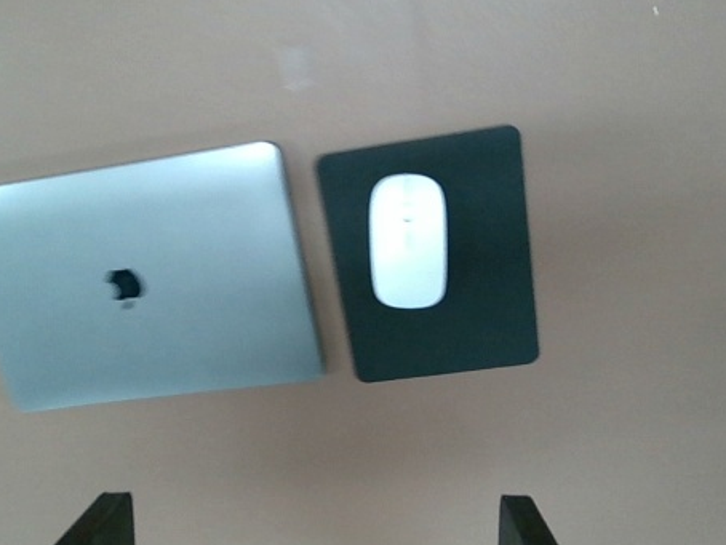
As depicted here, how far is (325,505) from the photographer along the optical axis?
60.6cm

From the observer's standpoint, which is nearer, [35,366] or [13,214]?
[13,214]

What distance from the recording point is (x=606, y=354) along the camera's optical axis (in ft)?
1.76

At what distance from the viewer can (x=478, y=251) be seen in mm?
511

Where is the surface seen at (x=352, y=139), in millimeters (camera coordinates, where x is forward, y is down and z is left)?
(489, -104, 8)

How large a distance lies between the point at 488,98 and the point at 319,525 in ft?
1.42

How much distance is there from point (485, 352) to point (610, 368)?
109 mm

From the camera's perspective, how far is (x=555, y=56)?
0.46m

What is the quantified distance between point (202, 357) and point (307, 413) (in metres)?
0.11

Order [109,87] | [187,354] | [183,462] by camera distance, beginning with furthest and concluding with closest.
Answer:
[183,462] > [187,354] > [109,87]

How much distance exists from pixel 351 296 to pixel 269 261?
76 mm

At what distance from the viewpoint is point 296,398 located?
569mm

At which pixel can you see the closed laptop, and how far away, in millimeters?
(127, 277), 526 millimeters

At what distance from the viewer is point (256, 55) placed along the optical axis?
0.47m

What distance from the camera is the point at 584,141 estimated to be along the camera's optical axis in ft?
1.57

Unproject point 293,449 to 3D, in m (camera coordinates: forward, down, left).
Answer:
(0.587, 0.169, 0.066)

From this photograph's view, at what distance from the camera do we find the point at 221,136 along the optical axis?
1.618 feet
